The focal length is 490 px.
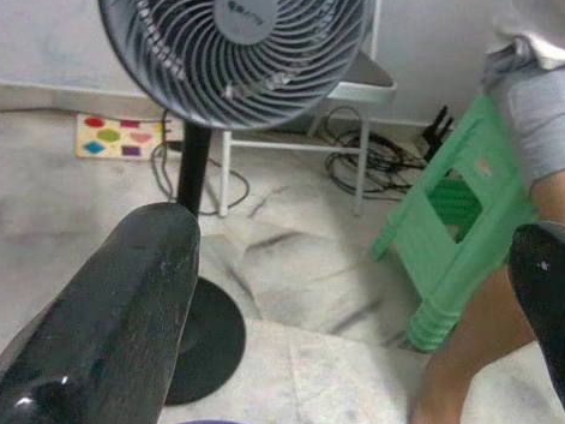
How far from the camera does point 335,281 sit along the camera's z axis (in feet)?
3.775

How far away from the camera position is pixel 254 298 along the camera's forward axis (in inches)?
41.43

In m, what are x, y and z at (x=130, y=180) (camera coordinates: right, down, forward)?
(-0.372, -0.076, 1.226)

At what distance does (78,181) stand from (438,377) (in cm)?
90.0

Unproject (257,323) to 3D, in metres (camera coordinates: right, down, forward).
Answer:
(-0.051, 0.229, 1.006)

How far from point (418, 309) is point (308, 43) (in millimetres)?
830

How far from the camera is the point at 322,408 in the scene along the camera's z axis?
2.981 feet

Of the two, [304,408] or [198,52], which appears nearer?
[198,52]

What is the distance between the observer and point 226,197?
3.987 feet

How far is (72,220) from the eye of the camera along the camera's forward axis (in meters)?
1.084

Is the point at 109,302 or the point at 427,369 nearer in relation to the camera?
the point at 109,302

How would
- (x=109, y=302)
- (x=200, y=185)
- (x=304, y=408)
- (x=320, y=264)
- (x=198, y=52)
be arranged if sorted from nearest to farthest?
(x=109, y=302)
(x=198, y=52)
(x=200, y=185)
(x=304, y=408)
(x=320, y=264)

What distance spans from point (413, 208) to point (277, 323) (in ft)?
1.343

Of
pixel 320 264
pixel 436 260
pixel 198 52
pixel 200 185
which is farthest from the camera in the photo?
pixel 320 264

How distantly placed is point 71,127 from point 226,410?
847 millimetres

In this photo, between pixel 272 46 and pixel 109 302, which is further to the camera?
pixel 272 46

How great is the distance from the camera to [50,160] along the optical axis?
3.945 ft

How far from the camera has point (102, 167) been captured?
1.231 metres

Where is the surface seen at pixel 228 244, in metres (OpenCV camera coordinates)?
(-0.124, 0.076, 1.146)

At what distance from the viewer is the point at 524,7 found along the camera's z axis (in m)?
0.784

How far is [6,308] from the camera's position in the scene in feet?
2.978

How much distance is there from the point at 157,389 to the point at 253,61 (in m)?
0.457

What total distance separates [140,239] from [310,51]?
0.464 metres
